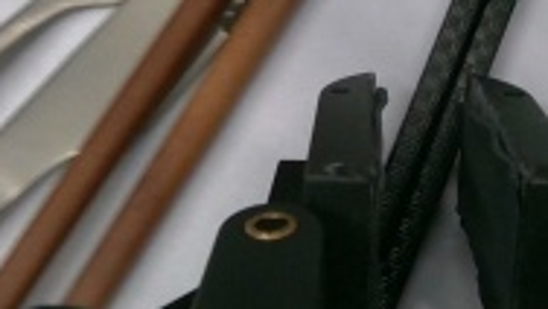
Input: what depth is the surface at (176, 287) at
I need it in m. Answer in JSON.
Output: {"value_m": 0.111}
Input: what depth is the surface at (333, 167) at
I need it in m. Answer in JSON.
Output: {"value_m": 0.072}
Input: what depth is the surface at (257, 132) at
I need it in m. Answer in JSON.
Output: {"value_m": 0.115}
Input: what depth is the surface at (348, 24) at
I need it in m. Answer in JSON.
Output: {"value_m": 0.117}
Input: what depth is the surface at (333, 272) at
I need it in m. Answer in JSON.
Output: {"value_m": 0.072}
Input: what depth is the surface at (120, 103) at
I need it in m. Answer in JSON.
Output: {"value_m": 0.115}
